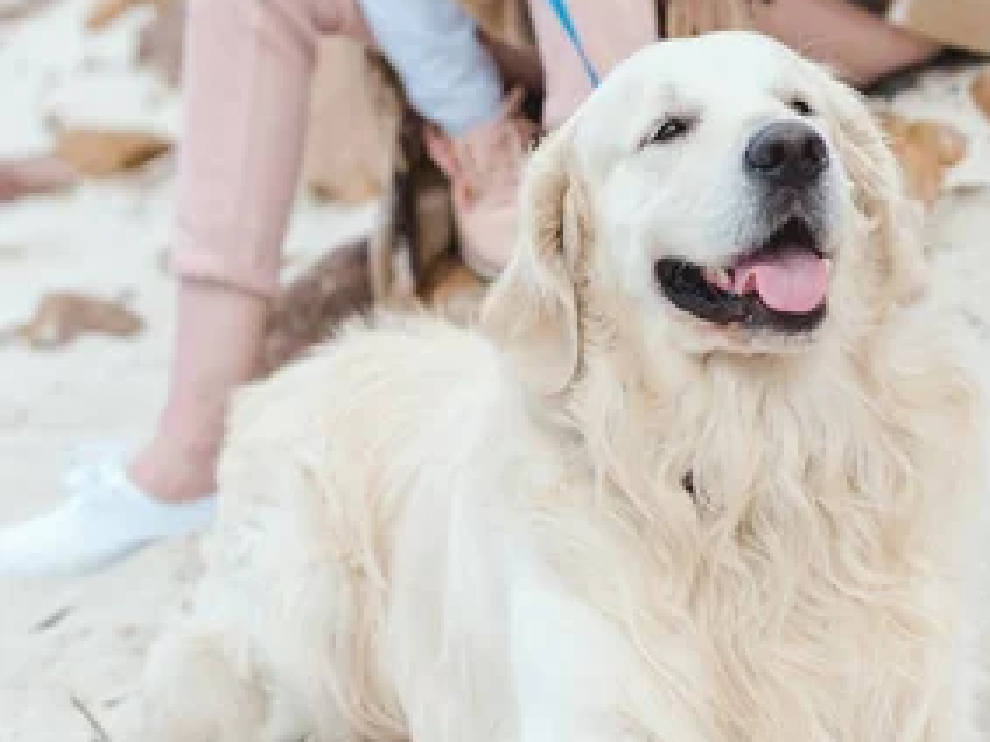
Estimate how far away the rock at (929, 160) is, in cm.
387.7
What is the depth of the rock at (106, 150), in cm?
551.2
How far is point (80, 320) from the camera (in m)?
4.70
